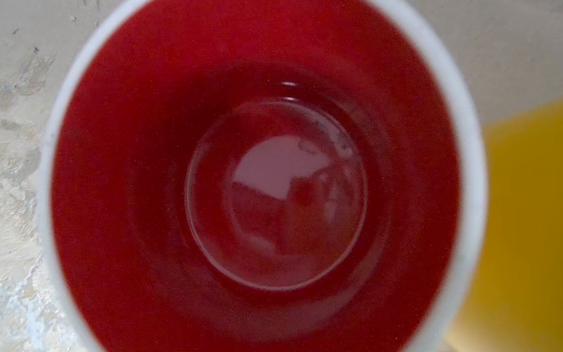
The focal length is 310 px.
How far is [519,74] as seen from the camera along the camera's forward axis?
0.478ft

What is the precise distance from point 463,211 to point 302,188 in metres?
0.080

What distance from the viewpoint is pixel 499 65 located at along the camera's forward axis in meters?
0.146

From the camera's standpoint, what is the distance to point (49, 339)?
0.441 feet

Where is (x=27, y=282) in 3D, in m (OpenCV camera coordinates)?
(-0.130, 0.051, 0.136)

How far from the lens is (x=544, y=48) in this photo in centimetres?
14.6

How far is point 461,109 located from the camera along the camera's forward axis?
0.054m

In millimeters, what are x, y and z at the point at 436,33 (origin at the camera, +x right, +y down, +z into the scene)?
(62, -54, 146)

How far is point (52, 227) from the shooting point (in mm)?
57

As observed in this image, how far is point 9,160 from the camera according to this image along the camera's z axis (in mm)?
140

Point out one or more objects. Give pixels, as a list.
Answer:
- white red-lined mug (134, 166)

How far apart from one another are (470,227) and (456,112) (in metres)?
0.017

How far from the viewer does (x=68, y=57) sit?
14.3 centimetres
